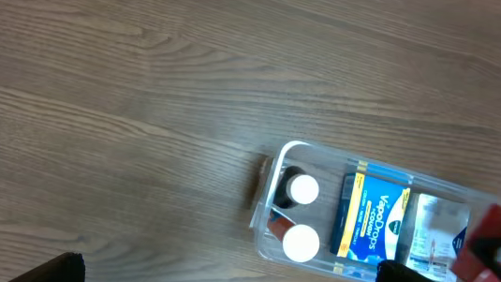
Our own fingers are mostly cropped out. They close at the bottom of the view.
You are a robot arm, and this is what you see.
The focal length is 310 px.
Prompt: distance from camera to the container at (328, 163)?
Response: 43.1 centimetres.

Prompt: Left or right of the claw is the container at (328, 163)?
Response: Right.

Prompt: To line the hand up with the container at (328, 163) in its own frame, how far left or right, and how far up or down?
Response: Right by 14.0 centimetres / down by 11.8 centimetres.

